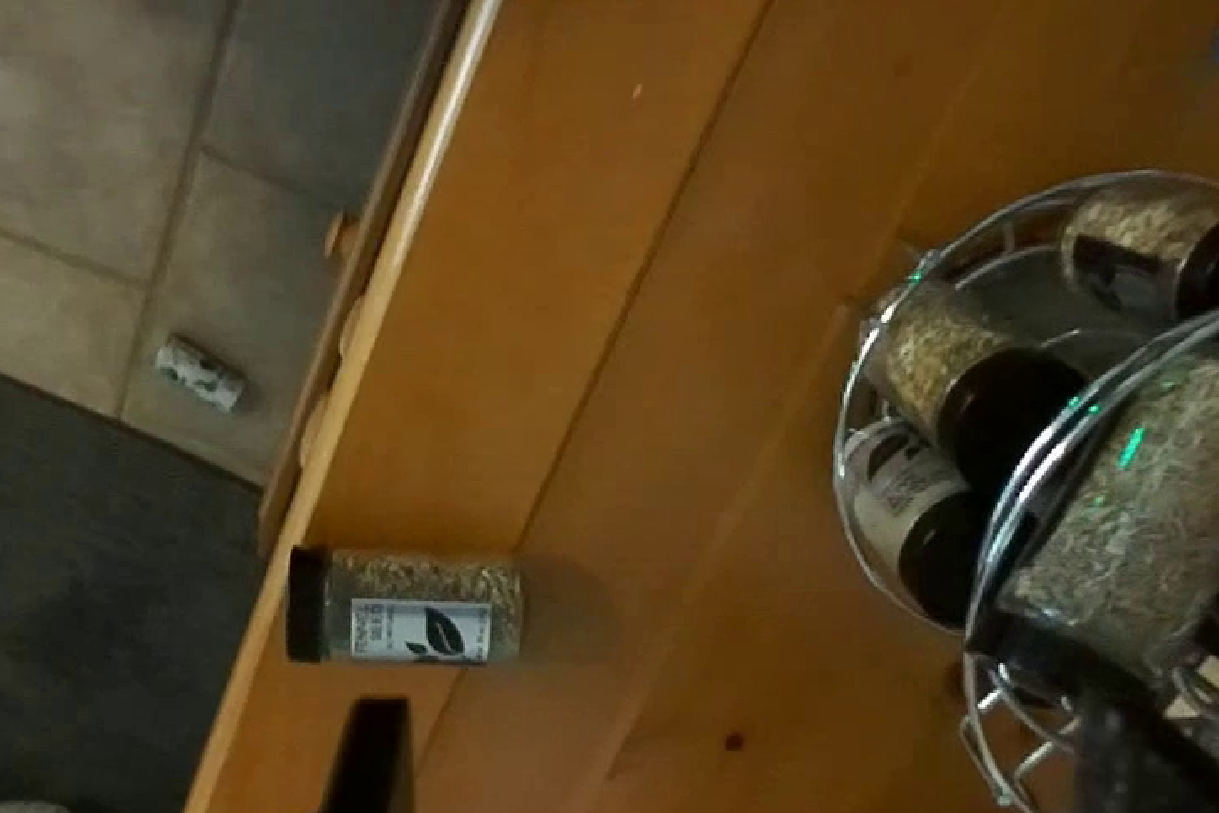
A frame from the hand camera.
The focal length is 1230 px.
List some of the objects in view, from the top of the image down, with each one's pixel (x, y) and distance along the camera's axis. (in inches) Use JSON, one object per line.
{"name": "small white can", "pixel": [207, 377], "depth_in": 53.4}
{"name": "glass spice jar", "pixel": [968, 384], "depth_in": 14.7}
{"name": "glass spice jar", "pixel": [913, 512], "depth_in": 15.6}
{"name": "glass spice jar", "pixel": [340, 605], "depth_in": 18.0}

